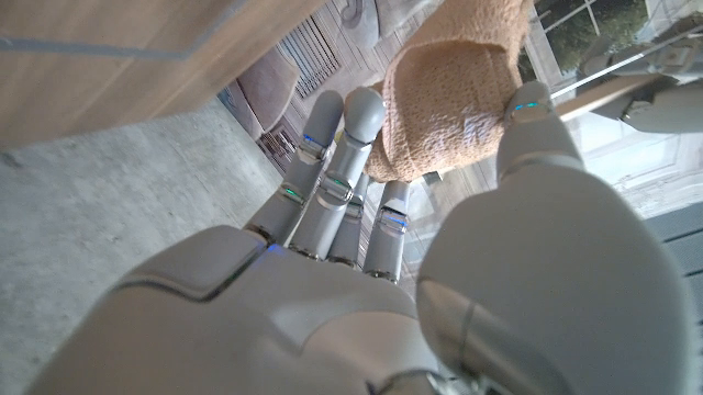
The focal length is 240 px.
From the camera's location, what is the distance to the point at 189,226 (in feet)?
1.791

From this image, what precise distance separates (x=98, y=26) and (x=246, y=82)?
1.402 ft

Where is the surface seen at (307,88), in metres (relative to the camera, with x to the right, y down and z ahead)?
(-0.137, -0.305, 0.684)

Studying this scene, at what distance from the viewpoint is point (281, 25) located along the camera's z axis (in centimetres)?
53.8

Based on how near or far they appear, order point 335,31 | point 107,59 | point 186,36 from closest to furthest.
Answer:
1. point 107,59
2. point 186,36
3. point 335,31

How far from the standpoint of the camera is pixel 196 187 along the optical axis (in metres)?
0.601

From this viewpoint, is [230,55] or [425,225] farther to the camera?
[425,225]

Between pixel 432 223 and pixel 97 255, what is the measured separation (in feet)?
2.544

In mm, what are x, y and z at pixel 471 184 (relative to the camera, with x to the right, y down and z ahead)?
(332, -56, 700)

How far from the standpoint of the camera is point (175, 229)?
51.6 centimetres

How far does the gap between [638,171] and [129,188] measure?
1.173m

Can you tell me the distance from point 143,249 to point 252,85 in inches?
17.75

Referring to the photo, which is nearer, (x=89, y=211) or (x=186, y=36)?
(x=186, y=36)

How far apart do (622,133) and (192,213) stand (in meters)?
1.013

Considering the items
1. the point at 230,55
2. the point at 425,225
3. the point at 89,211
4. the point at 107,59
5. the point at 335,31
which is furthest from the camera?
the point at 425,225

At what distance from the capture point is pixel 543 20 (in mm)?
530

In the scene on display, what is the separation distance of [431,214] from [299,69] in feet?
1.817

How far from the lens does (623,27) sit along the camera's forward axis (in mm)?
492

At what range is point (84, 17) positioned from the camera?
0.240 metres

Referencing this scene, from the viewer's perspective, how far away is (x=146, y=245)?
458 millimetres

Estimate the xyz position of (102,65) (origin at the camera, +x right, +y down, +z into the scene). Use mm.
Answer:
(-325, -167, 313)

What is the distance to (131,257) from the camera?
42.9 centimetres

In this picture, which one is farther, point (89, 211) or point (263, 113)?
point (263, 113)
